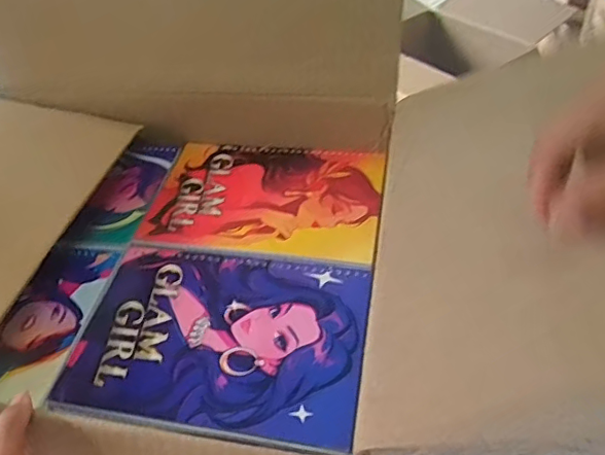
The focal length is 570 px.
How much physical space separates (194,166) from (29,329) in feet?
0.724

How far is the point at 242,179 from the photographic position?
1.725 feet

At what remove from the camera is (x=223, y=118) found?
57.1cm

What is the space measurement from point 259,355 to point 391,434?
136 millimetres

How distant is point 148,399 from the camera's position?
0.357m

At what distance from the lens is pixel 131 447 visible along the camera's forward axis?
0.281 m

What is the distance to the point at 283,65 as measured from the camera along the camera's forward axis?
0.544 m

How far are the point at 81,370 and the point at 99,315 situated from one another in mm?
48

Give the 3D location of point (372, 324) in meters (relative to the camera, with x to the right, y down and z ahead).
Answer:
(0.038, 0.054, 0.324)

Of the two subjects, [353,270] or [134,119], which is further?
[134,119]

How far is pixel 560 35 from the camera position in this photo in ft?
5.627

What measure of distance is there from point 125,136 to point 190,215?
0.124 meters

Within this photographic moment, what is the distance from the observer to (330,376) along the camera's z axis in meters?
0.367

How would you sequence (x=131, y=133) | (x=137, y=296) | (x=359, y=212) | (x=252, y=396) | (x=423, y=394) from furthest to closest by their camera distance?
(x=131, y=133), (x=359, y=212), (x=137, y=296), (x=252, y=396), (x=423, y=394)

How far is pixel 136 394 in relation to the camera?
0.360m

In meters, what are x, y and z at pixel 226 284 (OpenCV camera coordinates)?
(-0.058, 0.043, 0.431)

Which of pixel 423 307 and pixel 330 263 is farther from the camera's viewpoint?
pixel 330 263

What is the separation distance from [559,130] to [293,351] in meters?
0.204

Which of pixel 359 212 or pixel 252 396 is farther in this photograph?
pixel 359 212

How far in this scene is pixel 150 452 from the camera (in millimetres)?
281

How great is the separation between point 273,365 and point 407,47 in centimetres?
170.8

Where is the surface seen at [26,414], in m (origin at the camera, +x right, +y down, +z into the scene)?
(-0.142, 0.096, 0.278)

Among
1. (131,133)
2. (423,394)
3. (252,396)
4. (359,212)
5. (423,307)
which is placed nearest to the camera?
(423,394)
